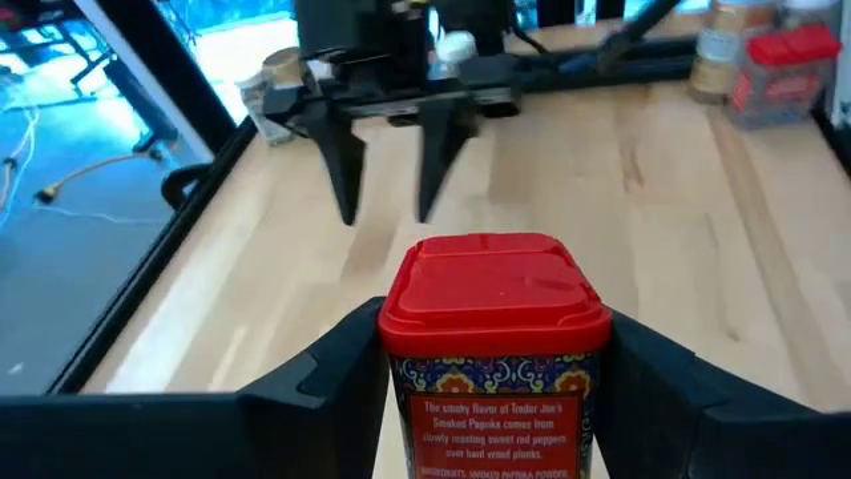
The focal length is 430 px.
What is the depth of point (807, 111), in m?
0.423
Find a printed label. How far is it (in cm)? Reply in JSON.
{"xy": [486, 438], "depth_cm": 8.6}
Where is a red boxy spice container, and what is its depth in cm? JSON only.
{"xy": [495, 319], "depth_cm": 8.1}
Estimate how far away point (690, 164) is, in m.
0.440
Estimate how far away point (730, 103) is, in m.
0.461
